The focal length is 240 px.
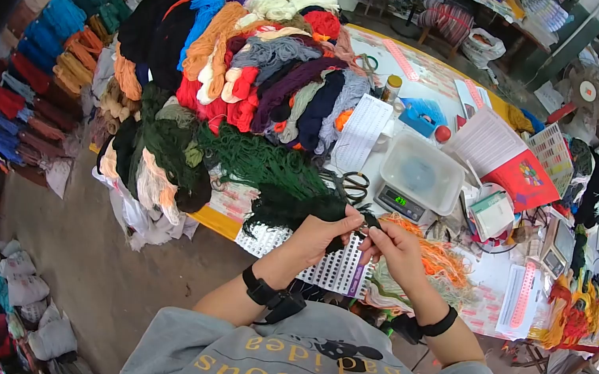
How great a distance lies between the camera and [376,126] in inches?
30.67

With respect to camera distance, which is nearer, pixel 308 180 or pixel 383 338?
pixel 383 338

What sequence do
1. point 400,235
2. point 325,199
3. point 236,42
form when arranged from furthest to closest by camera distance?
point 236,42 > point 325,199 > point 400,235

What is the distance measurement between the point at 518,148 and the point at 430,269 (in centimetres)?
54.8

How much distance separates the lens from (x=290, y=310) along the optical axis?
13.50 inches

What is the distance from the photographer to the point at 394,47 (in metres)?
1.028

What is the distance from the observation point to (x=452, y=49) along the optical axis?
1.674 m

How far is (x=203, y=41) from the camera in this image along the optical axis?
66.1cm

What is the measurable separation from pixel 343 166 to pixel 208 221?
51.5 centimetres

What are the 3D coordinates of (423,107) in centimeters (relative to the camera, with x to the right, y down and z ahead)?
(54.0, -36.7, 94.6)

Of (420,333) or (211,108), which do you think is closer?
(420,333)

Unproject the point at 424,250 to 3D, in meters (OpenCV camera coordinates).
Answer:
(0.414, 0.209, 0.715)

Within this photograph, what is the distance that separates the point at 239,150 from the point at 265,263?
0.557 m

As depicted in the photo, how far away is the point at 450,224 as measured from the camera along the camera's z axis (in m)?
0.775

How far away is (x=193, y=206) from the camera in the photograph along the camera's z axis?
2.658ft

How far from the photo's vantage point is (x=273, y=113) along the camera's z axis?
2.315ft

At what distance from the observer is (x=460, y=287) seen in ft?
2.236

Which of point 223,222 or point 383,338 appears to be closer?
point 383,338

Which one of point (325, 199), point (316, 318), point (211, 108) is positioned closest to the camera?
point (325, 199)

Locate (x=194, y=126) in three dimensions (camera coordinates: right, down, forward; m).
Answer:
(-0.392, -0.228, 0.830)

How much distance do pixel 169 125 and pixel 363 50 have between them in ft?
3.015

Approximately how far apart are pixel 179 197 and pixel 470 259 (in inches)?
44.48

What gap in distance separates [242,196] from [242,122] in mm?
255
